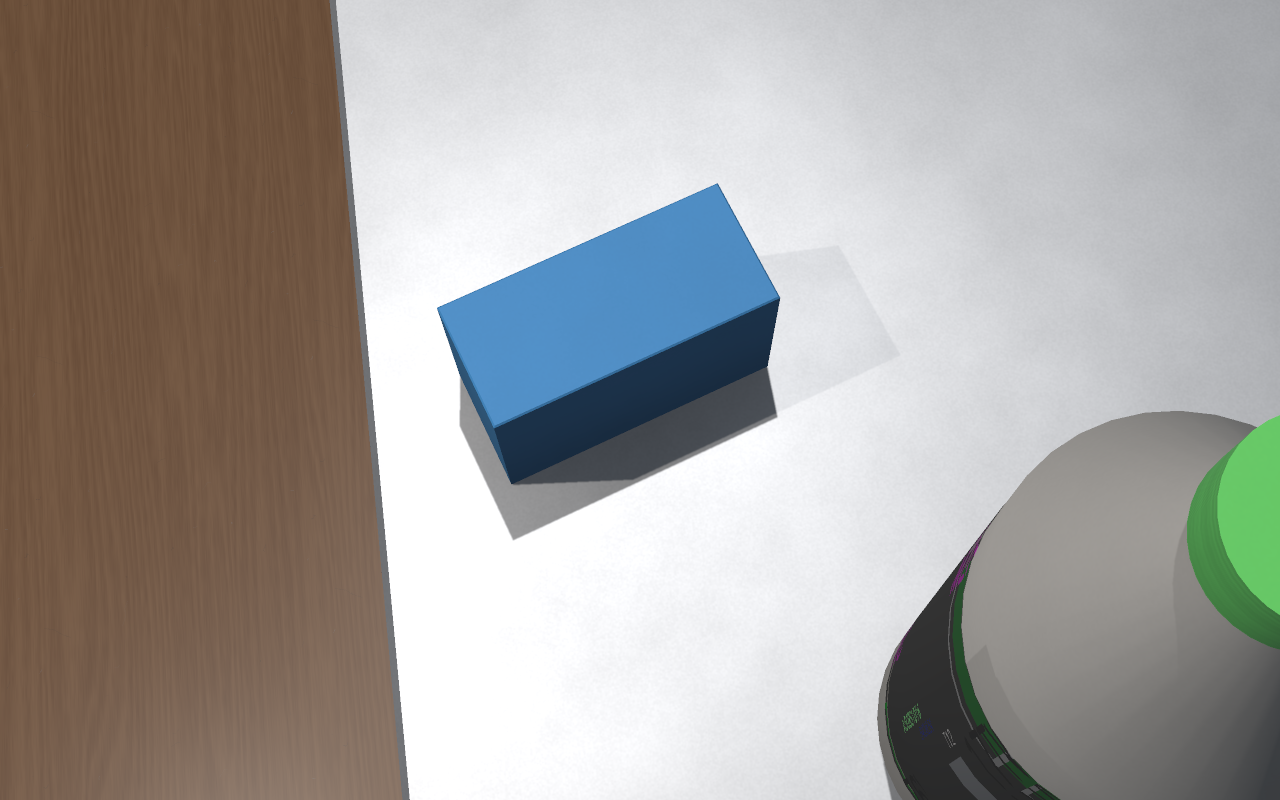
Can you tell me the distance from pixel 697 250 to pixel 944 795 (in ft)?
0.43

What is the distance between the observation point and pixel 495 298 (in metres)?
0.38

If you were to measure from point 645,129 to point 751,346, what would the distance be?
0.256 feet

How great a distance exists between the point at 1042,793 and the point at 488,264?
0.21 metres

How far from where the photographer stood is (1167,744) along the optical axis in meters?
0.25

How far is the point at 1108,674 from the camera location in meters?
0.25

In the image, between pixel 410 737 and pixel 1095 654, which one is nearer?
pixel 1095 654

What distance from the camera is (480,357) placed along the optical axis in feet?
1.25

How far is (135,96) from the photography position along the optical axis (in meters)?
1.15

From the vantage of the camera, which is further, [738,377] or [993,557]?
[738,377]

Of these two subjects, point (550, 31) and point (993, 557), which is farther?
point (550, 31)

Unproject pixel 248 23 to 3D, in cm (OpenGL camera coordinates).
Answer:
(-27.1, 26.0, -116.3)

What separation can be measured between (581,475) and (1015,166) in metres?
0.14

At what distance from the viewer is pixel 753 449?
0.42m

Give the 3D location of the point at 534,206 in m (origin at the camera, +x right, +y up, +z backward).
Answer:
(-0.028, 0.051, -0.444)

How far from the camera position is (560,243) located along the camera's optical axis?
440 mm

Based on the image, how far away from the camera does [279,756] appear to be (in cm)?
100.5
